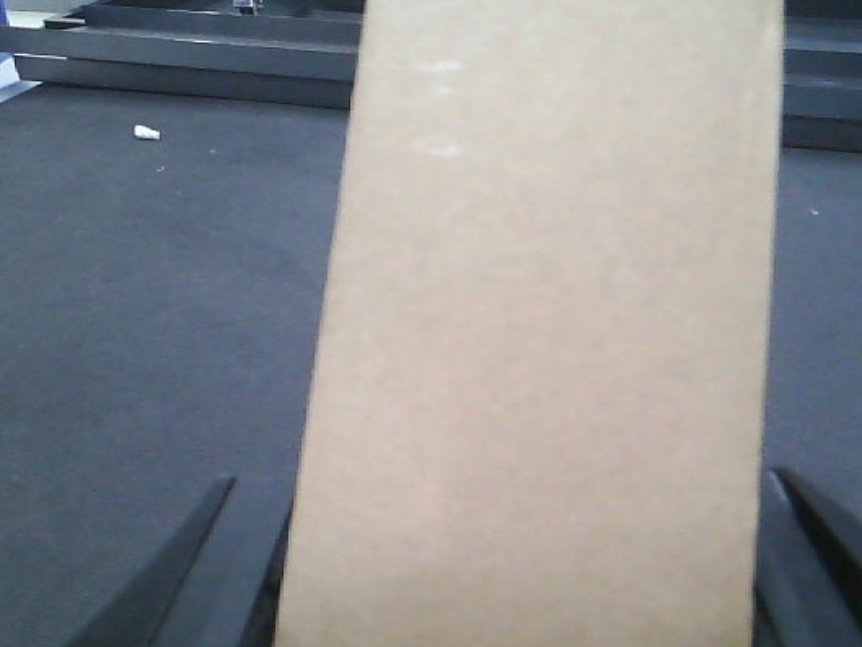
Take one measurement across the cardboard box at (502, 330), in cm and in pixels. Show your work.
True size ≈ 4.6 cm
Edges: (322, 320), (766, 346)
Size in the image = √((766 − 322)² + (346 − 320)²) = 445 px
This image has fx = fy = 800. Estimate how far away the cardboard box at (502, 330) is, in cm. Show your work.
Depth = focal length × true size ÷ size in the image = 800 × 4.6 ÷ 445 = 8.3 cm
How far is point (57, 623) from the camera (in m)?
0.446
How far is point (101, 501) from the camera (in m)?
0.522
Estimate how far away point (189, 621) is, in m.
0.077
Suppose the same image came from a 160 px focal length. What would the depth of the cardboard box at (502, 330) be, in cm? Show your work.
Depth = focal length × true size ÷ size in the image = 160 × 4.6 ÷ 445 = 1.7 cm
